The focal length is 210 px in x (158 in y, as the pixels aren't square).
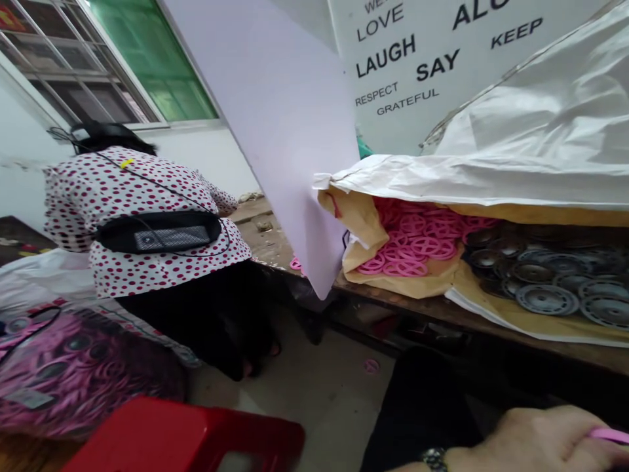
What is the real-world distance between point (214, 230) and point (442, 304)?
2.024ft

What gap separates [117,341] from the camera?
0.844m

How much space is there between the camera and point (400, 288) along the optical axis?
402 mm

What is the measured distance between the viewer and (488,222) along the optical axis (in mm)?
516

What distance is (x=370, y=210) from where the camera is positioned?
43.3 centimetres

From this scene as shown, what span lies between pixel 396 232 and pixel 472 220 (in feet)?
0.667

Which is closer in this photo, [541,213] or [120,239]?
[541,213]

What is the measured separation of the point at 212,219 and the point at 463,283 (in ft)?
2.196

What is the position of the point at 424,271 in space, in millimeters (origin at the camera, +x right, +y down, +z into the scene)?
(240, 103, 445)

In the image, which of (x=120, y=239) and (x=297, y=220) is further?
(x=120, y=239)

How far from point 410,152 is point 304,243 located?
1.385 m

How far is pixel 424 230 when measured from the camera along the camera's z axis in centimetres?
55.7

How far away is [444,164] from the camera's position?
0.979ft

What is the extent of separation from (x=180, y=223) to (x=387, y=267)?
0.555 meters

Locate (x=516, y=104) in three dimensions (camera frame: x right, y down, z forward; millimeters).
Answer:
(580, -499, 590)

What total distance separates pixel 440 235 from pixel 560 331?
316 millimetres

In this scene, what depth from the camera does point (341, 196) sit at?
16.11 inches

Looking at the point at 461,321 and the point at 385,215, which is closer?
the point at 461,321

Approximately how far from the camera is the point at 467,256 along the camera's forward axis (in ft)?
1.473

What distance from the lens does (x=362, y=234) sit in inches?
16.72

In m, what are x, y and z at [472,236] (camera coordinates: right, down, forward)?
(0.385, 0.002, 0.498)
